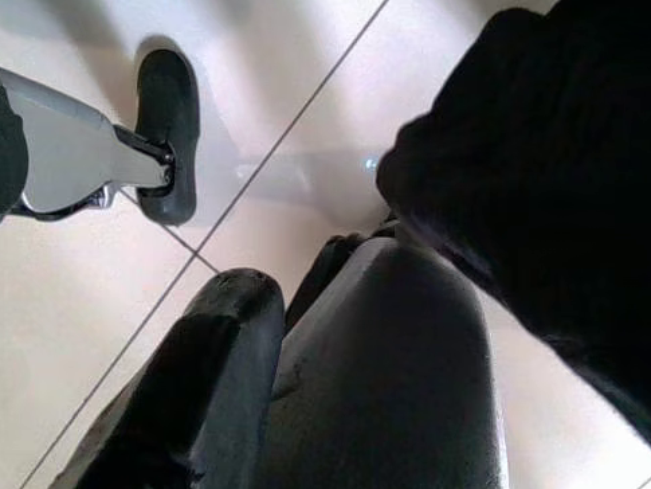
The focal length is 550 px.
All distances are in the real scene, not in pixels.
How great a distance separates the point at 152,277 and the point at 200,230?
0.276 feet

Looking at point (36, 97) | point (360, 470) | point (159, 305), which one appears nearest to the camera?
point (360, 470)

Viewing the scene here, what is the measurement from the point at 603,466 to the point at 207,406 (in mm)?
732

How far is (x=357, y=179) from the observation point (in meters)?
0.59

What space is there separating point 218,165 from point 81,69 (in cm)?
17.7

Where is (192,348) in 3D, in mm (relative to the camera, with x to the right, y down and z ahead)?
(-16, 13, 67)

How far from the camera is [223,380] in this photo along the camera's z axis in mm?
65

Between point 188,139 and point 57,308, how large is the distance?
0.30m

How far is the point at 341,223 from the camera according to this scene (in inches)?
24.10

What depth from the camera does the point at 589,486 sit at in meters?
0.66

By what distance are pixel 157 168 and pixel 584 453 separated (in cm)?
58.9

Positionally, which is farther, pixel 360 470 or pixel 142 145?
pixel 142 145

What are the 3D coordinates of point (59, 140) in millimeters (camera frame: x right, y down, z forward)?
(-181, -71, 380)

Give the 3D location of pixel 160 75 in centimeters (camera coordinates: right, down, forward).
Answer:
(-16.6, -17.1, 55.9)

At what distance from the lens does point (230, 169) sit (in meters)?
0.62

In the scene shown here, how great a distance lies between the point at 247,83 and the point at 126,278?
0.28 metres

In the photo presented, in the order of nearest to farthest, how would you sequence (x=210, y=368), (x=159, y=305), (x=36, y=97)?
1. (x=210, y=368)
2. (x=36, y=97)
3. (x=159, y=305)

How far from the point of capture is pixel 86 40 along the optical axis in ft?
1.94

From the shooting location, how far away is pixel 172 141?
0.55 m

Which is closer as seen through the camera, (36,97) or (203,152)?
(36,97)

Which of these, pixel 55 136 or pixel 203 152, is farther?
pixel 203 152

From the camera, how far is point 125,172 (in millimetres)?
482

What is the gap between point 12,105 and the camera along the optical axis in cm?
33.4
